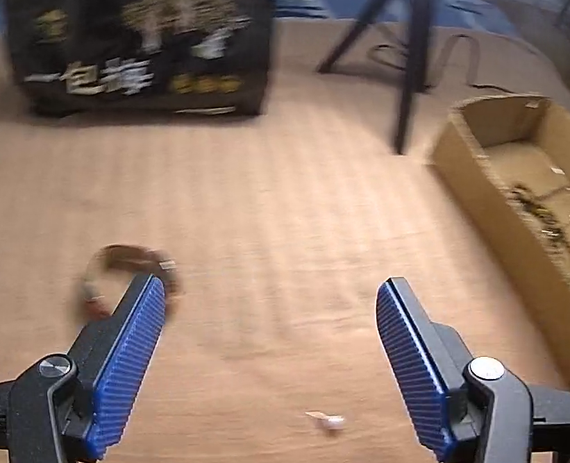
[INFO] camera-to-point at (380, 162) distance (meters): 0.37
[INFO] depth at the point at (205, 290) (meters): 0.28
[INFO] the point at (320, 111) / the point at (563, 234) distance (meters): 0.27
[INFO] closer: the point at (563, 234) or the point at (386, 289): point at (386, 289)
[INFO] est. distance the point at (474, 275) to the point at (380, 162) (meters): 0.13
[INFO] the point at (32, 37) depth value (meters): 0.28
